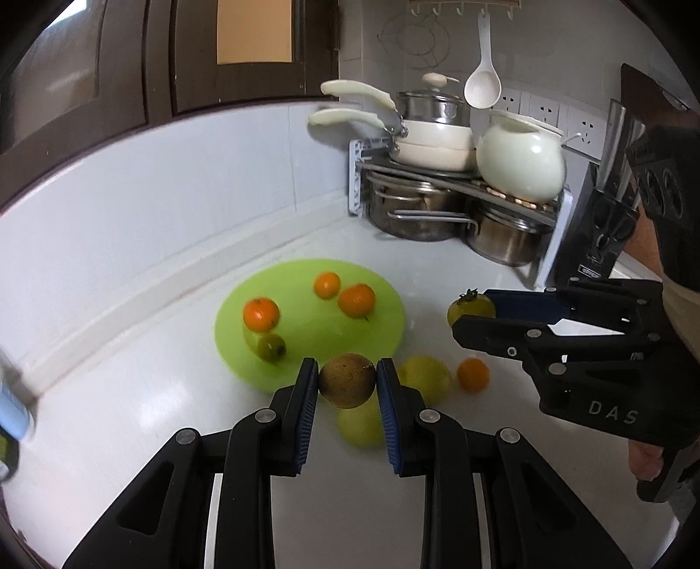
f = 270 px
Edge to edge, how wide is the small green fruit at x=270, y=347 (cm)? roughly 3.1 cm
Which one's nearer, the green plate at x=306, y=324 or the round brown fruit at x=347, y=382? the round brown fruit
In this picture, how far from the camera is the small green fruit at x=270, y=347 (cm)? roughly 25.5 cm
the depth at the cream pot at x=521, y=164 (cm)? roughly 28.4 cm
